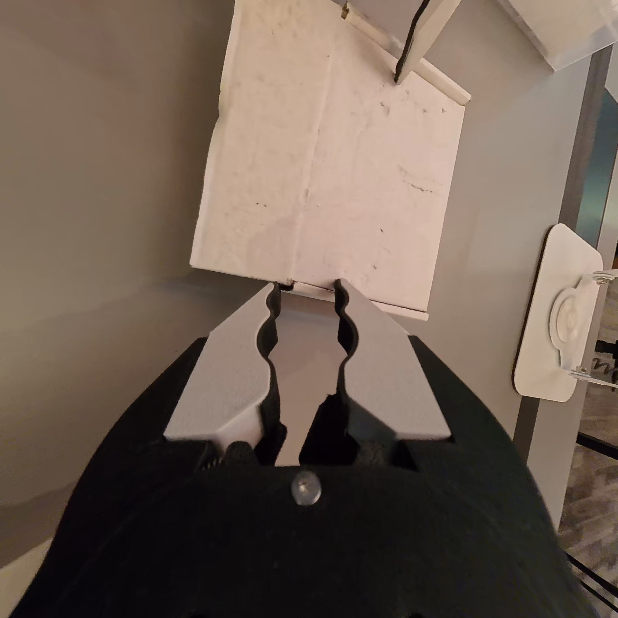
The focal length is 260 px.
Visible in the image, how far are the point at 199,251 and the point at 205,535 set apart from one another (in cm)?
11.1

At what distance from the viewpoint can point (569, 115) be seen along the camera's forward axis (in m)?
0.326

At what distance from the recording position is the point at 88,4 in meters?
0.135

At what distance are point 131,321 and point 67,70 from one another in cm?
13.4

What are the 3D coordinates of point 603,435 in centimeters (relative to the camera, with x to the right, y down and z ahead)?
(268.2, 115.4, 236.2)

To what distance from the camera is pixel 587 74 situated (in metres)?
0.333

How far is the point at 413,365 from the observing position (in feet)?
0.269

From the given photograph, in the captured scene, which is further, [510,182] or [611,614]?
[611,614]

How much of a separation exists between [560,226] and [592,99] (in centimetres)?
17.9

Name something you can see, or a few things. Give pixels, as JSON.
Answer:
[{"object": "clear bracket", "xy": [561, 334]}, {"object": "clear plastic container", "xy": [551, 30]}]

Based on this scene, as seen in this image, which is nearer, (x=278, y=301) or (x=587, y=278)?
(x=278, y=301)

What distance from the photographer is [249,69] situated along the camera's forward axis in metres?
0.125

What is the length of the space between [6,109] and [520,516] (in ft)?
0.801

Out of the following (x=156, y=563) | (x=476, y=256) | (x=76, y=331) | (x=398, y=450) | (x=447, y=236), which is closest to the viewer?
(x=156, y=563)

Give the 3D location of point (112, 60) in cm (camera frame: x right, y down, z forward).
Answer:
(-10.7, -13.5, 14.1)

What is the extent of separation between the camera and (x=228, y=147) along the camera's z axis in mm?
125

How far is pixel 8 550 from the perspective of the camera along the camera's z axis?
5.55 inches

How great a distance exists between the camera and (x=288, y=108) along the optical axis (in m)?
0.132
